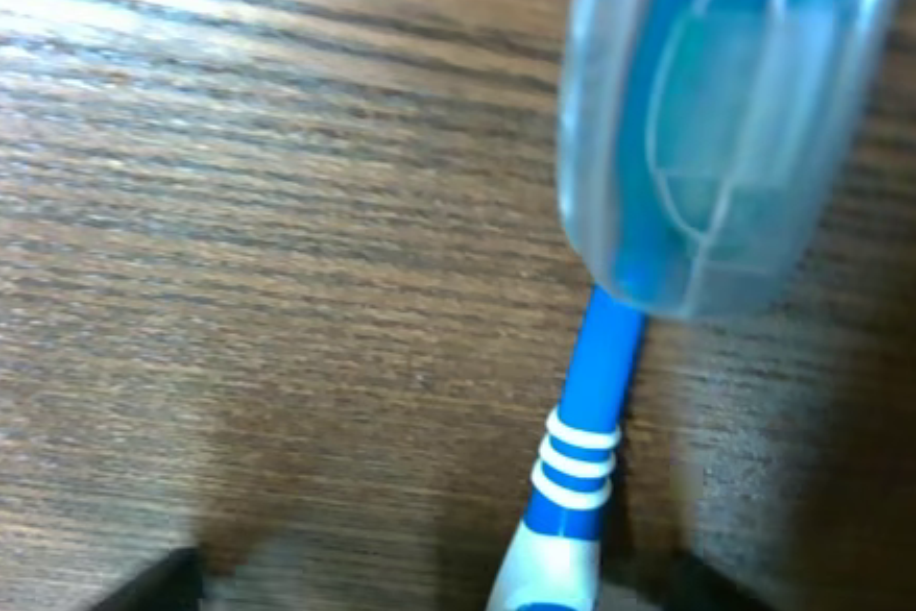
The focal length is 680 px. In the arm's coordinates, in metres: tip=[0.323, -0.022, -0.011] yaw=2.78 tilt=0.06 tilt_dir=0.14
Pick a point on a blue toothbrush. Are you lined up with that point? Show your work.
Blue toothbrush: at (541, 607)
Where the gripper would land: (430, 568)
Gap right in the picture ~ 0.015 m
Gap up in the picture ~ 0.009 m (measured parallel to the ground, though from here the point appears below the landing spot)
Picture right, in the arm's axes = (cos(yaw), sin(yaw)) = (cos(2.78), sin(2.78)) = (-0.935, 0.354)
Picture up, in the arm's axes = (-sin(yaw), cos(yaw)) = (-0.354, -0.935)
Move = gap right * picture right + gap up * picture up = 0.015 * (-0.935, 0.354) + 0.009 * (-0.354, -0.935) = (-0.017, -0.003) m
New position = tip + move = (0.323, -0.022) + (-0.017, -0.003) = (0.306, -0.025) m
Length of the move = sqrt((-0.017)**2 + (-0.003)**2) = 0.017 m
Lined up (within 0.02 m)? 0.017 < 0.02, so yes
